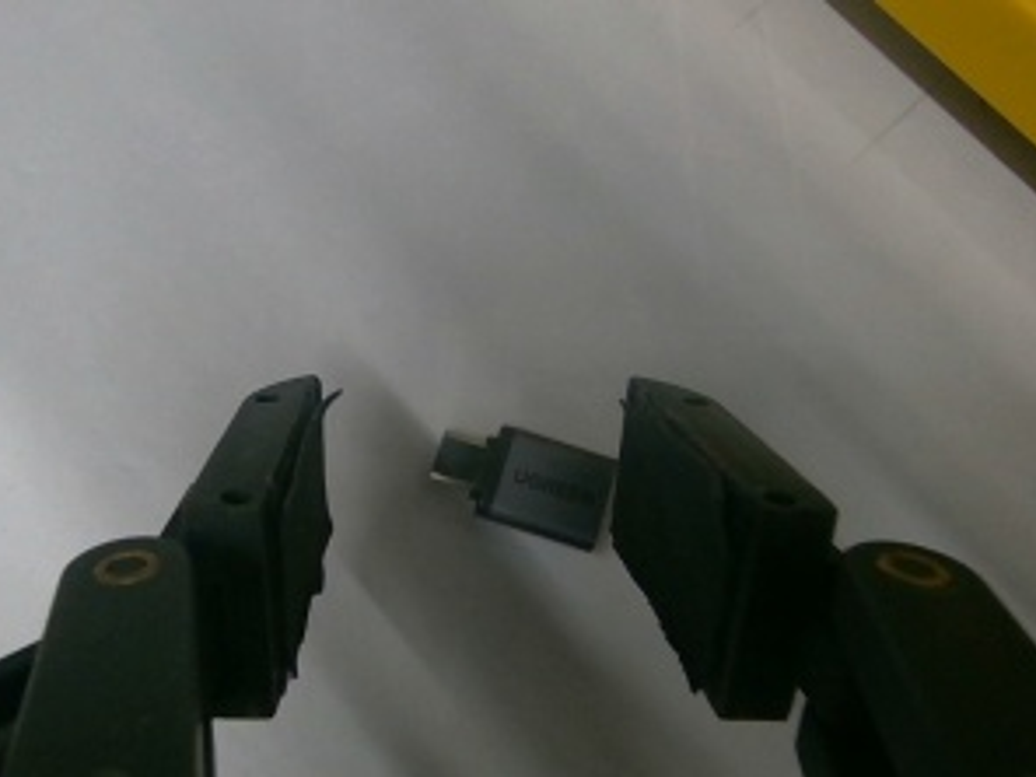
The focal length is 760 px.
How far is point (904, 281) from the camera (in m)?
0.124
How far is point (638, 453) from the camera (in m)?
0.093
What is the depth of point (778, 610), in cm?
7.3
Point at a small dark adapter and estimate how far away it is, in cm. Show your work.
Pixel: (544, 484)
Edges: (438, 452), (608, 507)
Apparent span = sqrt((608 - 438)^2 + (507 - 452)^2) = 179 px
Real span: about 2.7 cm
Depth = focal length * real span / apparent span = 760 * 2.7 / 179 = 11.5 cm
